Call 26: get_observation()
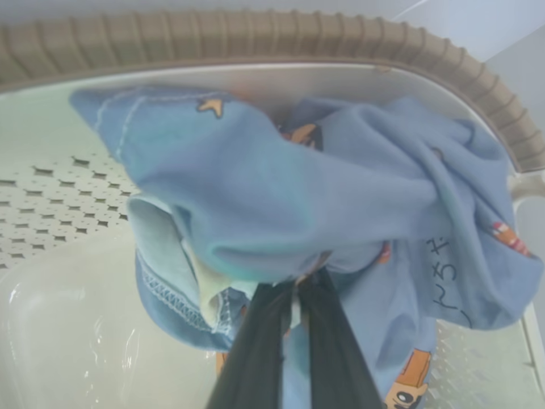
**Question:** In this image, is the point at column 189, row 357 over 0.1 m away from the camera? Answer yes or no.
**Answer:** Yes.

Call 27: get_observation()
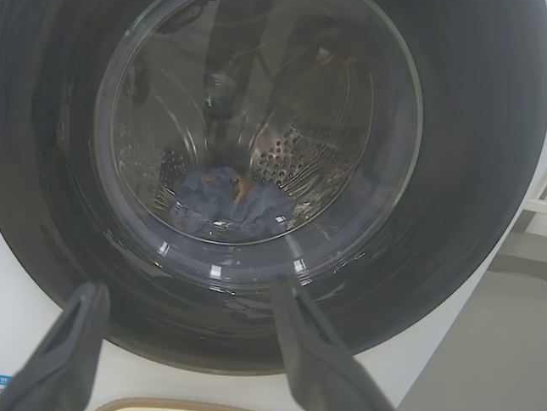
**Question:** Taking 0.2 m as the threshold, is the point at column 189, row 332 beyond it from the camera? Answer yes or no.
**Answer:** Yes.

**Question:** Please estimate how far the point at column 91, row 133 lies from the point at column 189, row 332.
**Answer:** 0.213 m.

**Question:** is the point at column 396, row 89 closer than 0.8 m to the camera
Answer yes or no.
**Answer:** Yes.

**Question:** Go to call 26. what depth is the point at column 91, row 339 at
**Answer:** 0.183 m.

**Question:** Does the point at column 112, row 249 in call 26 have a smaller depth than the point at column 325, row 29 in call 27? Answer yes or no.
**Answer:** Yes.

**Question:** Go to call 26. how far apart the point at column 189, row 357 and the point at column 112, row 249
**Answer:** 0.087 m.

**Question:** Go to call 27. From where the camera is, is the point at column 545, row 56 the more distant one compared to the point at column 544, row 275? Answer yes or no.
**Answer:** No.

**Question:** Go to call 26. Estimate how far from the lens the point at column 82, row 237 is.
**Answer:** 0.168 m.

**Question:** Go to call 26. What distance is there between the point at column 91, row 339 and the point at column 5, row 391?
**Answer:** 0.052 m.

